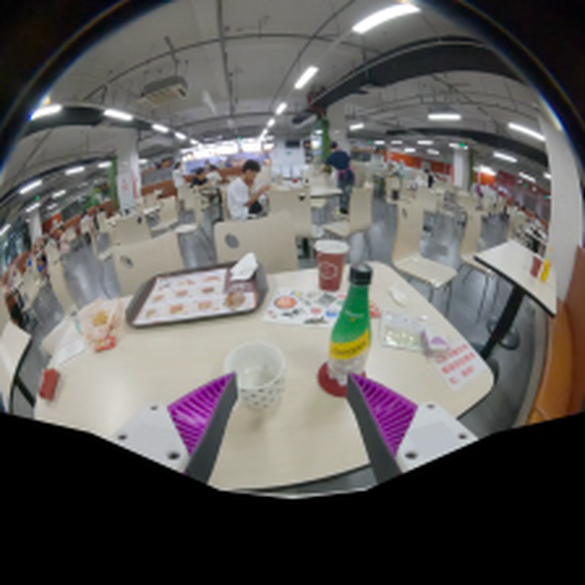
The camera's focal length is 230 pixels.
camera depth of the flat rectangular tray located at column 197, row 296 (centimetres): 61.7
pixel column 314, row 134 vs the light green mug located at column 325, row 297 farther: Can't see any light green mug.
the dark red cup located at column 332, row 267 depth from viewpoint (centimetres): 58.8
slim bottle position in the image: column 348, row 332
